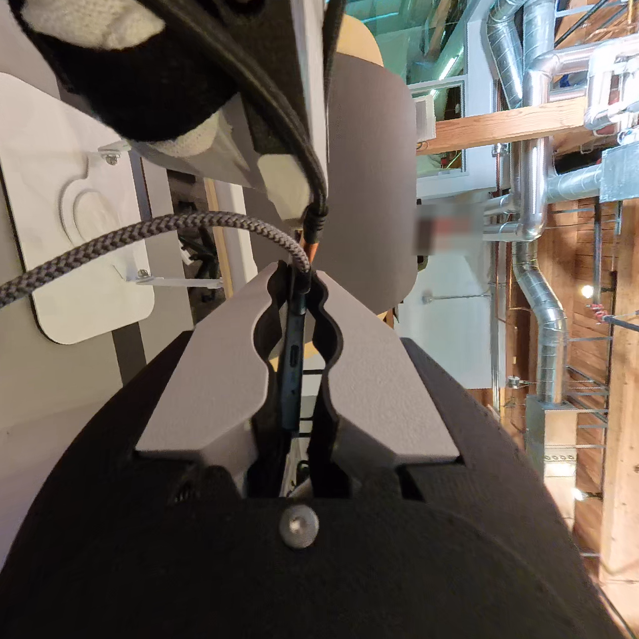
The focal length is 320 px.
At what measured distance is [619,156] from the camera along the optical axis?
1.967 meters

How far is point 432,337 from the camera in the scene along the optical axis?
4.696 meters

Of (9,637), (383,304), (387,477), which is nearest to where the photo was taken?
(9,637)

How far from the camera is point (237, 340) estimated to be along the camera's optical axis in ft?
0.297

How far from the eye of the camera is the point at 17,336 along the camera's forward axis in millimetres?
239

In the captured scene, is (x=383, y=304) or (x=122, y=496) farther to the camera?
(x=383, y=304)

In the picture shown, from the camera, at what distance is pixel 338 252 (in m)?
0.363

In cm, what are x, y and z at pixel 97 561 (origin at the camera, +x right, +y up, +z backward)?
(-3.1, -3.4, -4.5)

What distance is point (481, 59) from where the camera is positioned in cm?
331.5

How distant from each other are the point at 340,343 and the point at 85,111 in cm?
41.0

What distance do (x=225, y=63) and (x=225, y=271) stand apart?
235mm

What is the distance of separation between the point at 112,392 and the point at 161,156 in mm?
331

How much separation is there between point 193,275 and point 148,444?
7.032 ft

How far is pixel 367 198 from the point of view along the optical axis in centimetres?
38.4

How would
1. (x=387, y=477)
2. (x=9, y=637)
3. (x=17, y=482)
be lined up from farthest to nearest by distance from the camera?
(x=17, y=482) > (x=387, y=477) > (x=9, y=637)

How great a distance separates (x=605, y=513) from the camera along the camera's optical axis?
3120mm

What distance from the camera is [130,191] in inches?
14.84

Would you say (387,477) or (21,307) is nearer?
(387,477)

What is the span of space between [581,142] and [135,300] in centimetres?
364.0

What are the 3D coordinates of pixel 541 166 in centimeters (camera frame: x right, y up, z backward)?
(170.5, 118.9, -256.3)

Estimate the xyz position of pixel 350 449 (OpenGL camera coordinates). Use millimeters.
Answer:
(6, -28, -72)

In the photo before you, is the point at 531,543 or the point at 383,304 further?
the point at 383,304

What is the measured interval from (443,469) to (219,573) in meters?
0.042
